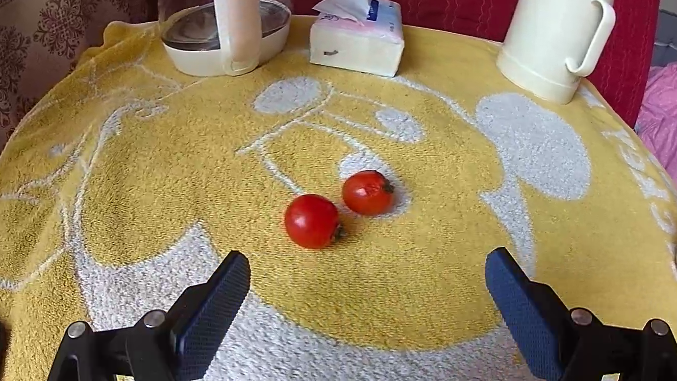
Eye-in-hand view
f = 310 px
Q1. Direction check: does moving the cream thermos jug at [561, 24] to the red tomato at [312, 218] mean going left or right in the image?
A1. left

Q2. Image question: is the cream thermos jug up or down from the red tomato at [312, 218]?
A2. up

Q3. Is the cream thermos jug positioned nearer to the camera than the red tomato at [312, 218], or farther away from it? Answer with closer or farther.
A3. farther

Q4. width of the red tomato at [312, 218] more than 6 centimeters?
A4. no

